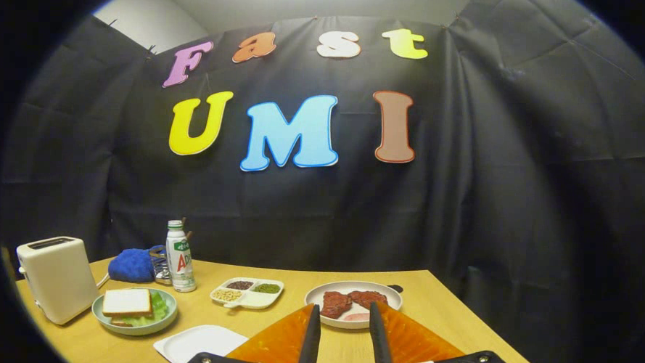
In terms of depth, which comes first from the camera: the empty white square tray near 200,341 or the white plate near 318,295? empty white square tray
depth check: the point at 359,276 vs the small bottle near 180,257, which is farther point at 359,276
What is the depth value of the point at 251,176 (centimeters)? 83.3
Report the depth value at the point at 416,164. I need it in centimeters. 79.1
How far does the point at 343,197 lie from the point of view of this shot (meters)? 0.789
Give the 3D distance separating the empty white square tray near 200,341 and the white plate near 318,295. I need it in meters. 0.299
